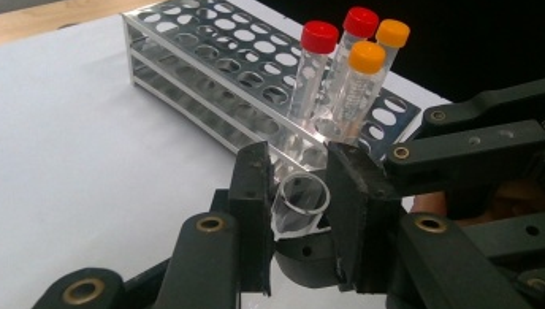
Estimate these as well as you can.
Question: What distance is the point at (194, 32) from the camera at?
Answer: 11.5 in

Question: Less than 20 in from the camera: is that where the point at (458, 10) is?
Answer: no

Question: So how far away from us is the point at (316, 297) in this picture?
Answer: 9.0 in

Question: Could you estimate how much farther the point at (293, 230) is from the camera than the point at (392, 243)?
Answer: 1.2 in

